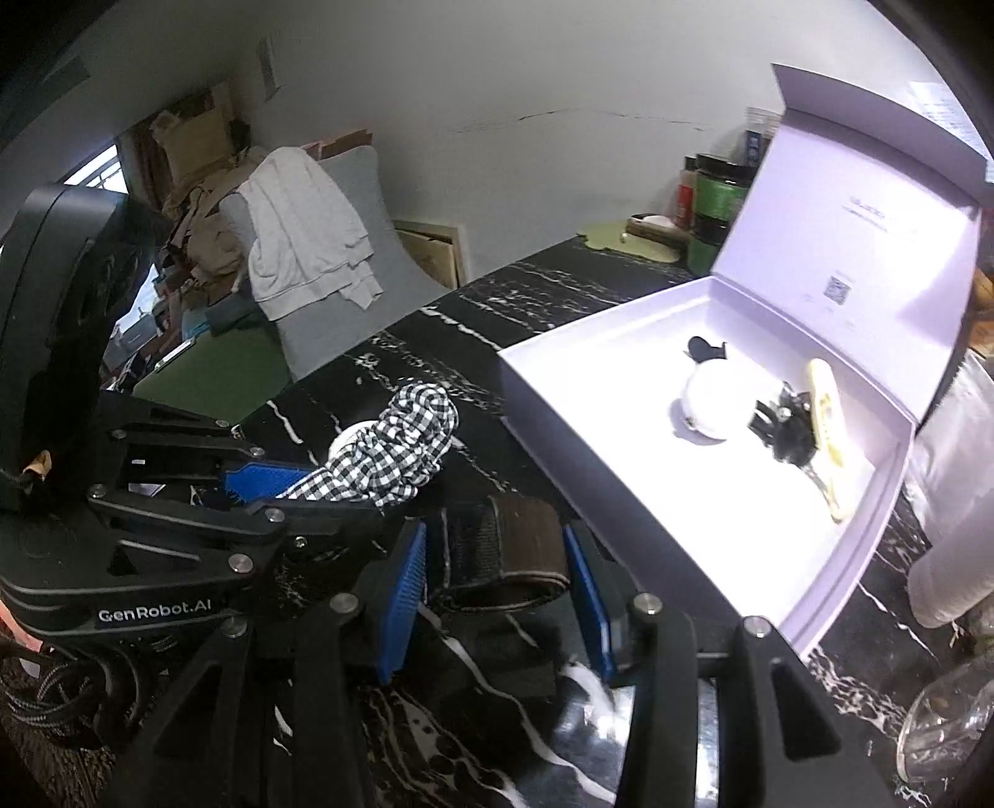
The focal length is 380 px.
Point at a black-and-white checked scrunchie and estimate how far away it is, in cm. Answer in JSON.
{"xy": [395, 455], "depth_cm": 14.4}
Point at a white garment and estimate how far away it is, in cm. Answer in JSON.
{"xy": [312, 248], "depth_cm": 76.5}
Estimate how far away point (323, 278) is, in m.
0.810
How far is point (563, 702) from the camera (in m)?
0.141
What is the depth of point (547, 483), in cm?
22.8
